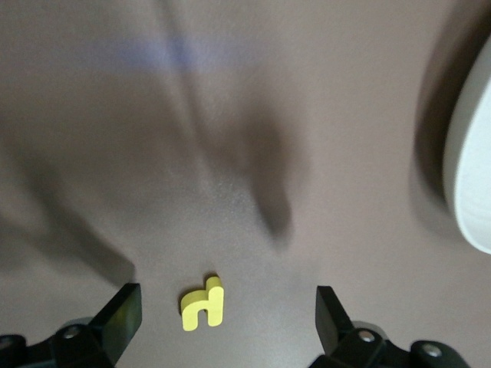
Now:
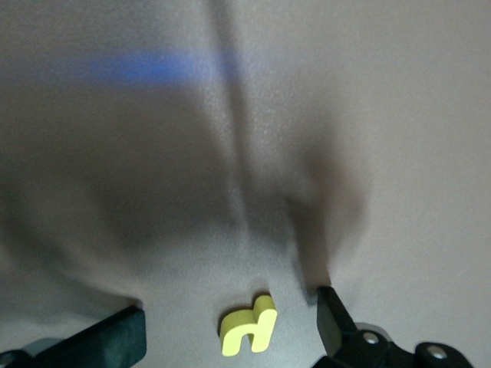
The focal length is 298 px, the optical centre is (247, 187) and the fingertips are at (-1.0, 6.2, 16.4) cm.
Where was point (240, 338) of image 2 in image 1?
[196, 313]
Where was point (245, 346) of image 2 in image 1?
[202, 320]
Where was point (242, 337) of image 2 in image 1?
[197, 313]
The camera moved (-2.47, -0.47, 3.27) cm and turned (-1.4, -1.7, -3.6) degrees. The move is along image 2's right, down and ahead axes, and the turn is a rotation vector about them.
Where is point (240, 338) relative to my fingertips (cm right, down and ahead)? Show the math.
In image 1: (196, 313)
Lens distortion: small
Corrected for the turn = (196, 313) rotated by (1.4, 1.7, 3.6) degrees = (198, 301)
Shift in x = 198 − 240 = -42 px
Pixels from centre = 198 − 247 = -49 px
Depth = (focal length × move right − pixels from centre × move ahead) / shift = (298 × (-2.47) − (-49) × 3.27) / (-42) = (-736.06 − (-160.23)) / (-42) = -575.83 / (-42) = 13.7 cm
Right of the camera = (x − centre x) × depth / focal length = (240 − 247) × 13.7 / 298 = -0.3 cm
Down from the camera = (y − centre y) × depth / focal length = (338 − 187) × 13.7 / 298 = 6.9 cm
From the fingertips = (right, down, depth) − fingertips = (-0.3, 6.9, 13.7) − (-1.0, 6.2, 16.4) = (0.7, 0.7, -2.7) cm
Between the fingers? maybe
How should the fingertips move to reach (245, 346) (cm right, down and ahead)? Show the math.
In image 1: (202, 320)
Lens distortion: small
Corrected for the turn = (202, 320) rotated by (1.4, 1.7, 3.6) degrees = (204, 308)
Shift in x = 204 − 245 = -41 px
Pixels from centre = 204 − 247 = -43 px
Depth = (focal length × move right − pixels from centre × move ahead) / shift = (298 × (-2.47) − (-43) × 3.27) / (-41) = (-736.06 − (-140.61)) / (-41) = -595.45 / (-41) = 14.5 cm
Right of the camera = (x − centre x) × depth / focal length = (245 − 247) × 14.5 / 298 = -0.1 cm
Down from the camera = (y − centre y) × depth / focal length = (346 − 187) × 14.5 / 298 = 7.7 cm
From the fingertips = (right, down, depth) − fingertips = (-0.1, 7.7, 14.5) − (-1.0, 6.2, 16.4) = (0.9, 1.5, -1.9) cm
Between the fingers? maybe
